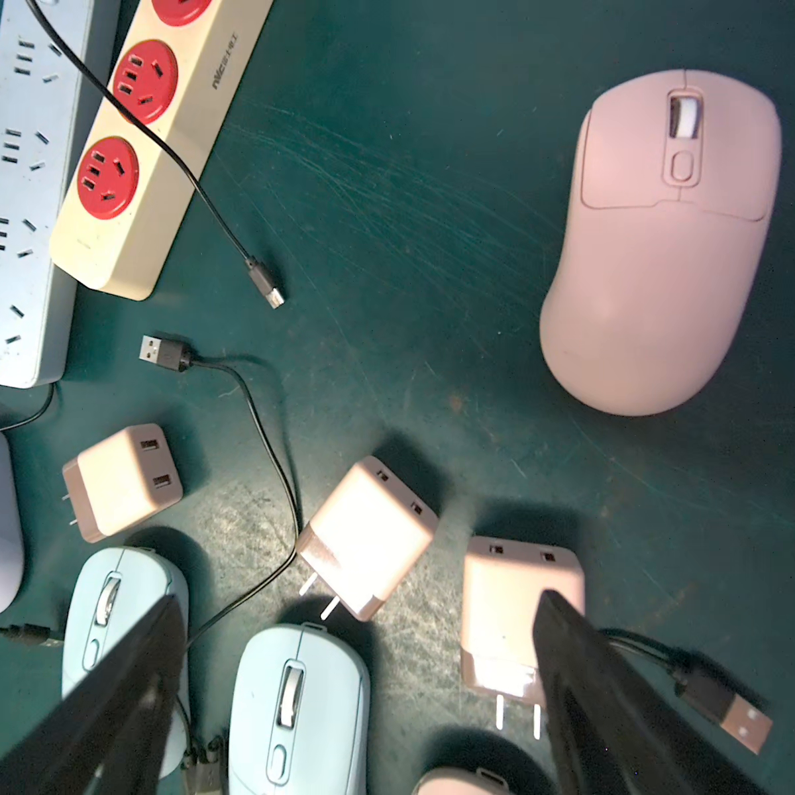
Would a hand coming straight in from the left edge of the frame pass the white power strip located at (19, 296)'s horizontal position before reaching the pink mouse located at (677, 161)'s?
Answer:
yes
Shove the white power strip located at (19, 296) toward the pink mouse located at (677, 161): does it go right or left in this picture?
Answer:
right
